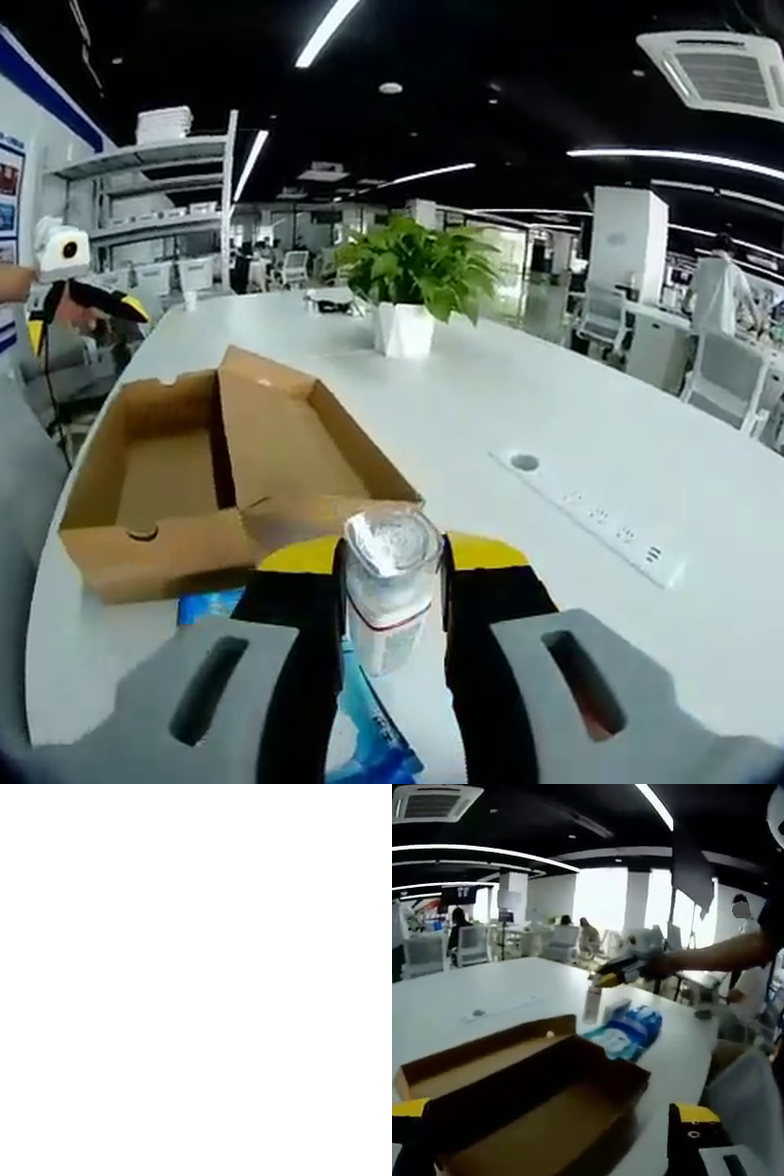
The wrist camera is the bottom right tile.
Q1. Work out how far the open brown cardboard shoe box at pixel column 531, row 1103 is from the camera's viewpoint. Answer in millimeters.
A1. 285 millimeters

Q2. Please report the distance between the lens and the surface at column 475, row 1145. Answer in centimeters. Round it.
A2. 18 centimeters

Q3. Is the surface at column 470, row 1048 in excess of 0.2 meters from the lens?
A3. yes

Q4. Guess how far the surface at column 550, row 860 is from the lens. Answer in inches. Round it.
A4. 174 inches

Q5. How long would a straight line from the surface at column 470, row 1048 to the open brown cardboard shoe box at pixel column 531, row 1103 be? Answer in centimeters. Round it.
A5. 17 centimeters

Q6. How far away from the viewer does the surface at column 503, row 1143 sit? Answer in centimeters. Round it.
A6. 20 centimeters

